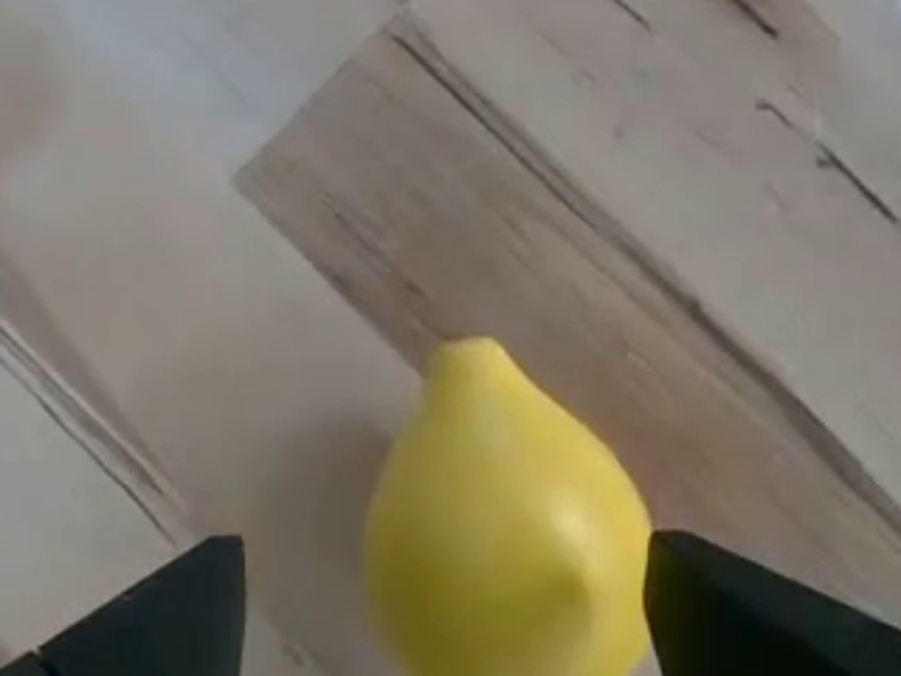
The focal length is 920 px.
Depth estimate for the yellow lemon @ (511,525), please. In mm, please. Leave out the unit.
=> 126
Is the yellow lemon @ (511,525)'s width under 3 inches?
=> yes
